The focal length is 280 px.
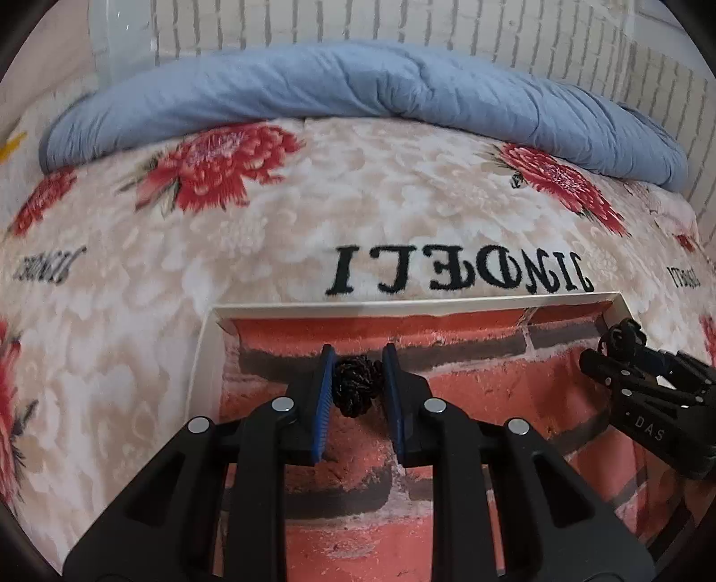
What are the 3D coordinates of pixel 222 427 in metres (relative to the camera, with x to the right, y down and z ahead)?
(-0.040, 0.042, 0.067)

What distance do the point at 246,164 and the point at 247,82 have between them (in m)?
0.210

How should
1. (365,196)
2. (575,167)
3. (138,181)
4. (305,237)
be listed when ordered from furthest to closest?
(575,167) > (138,181) > (365,196) > (305,237)

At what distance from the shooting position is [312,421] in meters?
0.071

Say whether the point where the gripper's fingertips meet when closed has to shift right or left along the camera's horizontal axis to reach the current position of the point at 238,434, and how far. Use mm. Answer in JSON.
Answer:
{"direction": "left", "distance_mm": 34}

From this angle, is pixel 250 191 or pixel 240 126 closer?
pixel 250 191

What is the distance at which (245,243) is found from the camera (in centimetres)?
22.1

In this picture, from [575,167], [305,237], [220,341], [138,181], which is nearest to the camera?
[220,341]

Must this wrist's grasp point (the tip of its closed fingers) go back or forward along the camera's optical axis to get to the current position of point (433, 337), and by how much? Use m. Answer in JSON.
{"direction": "forward", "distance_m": 0.041}

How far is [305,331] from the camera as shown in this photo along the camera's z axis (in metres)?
0.157

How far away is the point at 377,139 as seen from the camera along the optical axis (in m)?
0.370

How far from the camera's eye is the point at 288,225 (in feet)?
0.784

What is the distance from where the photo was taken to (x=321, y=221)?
24.4 centimetres

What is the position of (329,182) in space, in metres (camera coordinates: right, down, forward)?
(-0.031, -0.112, 0.288)

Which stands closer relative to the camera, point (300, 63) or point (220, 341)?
point (220, 341)

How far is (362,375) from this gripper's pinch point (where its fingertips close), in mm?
17

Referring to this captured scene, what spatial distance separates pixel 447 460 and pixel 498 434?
22 millimetres

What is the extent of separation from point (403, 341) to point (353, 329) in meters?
0.034

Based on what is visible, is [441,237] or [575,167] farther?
[575,167]

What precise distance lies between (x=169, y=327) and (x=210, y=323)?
0.057 meters

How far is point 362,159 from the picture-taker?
0.327 m

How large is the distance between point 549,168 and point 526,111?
0.430 feet

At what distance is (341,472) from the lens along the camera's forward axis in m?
0.119

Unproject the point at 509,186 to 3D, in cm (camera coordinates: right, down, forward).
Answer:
(20.9, -13.6, 32.3)

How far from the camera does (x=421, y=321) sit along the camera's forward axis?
163 mm

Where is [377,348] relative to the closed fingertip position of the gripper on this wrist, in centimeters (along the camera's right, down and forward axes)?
(1.2, 0.4, 3.5)

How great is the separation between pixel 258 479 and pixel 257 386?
10.6cm
